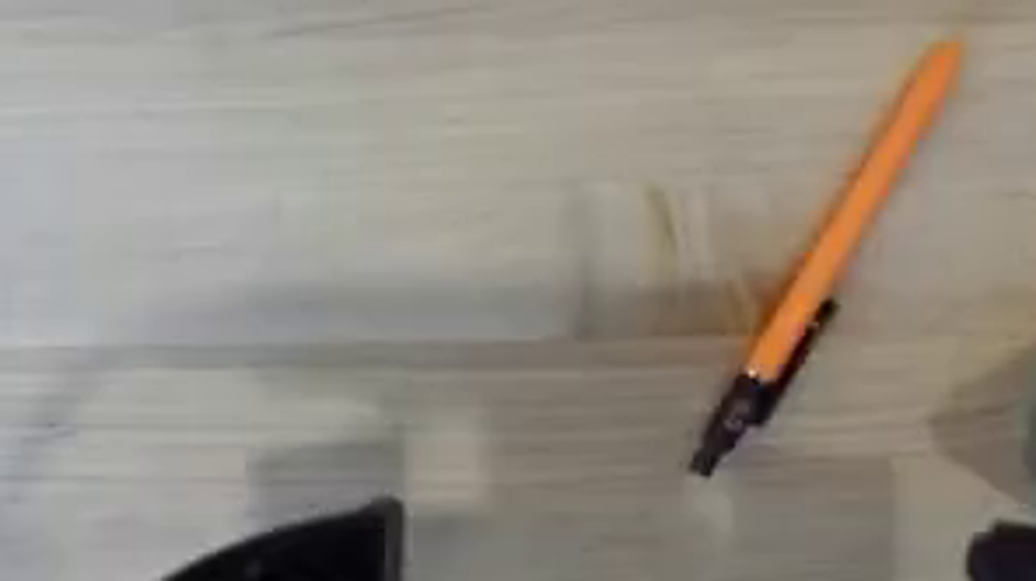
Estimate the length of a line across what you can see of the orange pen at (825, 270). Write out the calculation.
Real size ~ 14.7 cm
Endpoints: (708, 475), (956, 41)
Size in pixels = sqrt((956 - 708)**2 + (475 - 41)**2) = 500 px
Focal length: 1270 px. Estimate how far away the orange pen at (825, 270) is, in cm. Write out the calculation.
Depth = focal length * real size / size in pixels = 1270 * 14.7 / 500 = 37.3 cm
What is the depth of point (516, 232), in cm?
38.3
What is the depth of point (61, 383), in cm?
38.4
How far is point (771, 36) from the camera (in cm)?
38.3
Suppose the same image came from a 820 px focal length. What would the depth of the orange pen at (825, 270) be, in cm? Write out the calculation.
Depth = focal length * real size / size in pixels = 820 * 14.7 / 500 = 24.1 cm
